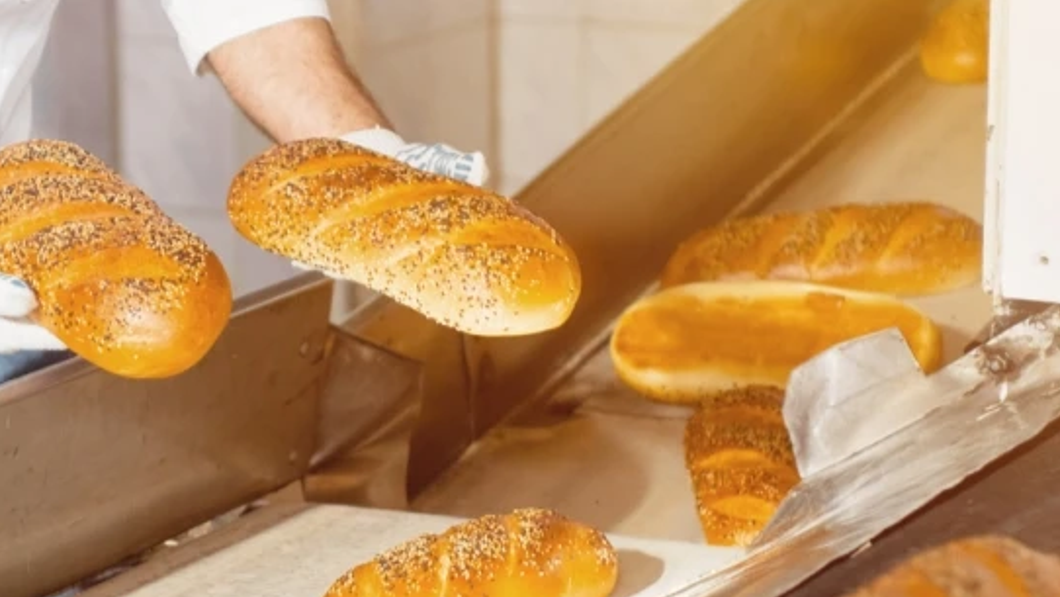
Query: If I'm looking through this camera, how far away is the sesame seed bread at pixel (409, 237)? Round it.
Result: approximately 79 in
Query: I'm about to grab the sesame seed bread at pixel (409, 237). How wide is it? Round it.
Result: approximately 4 in
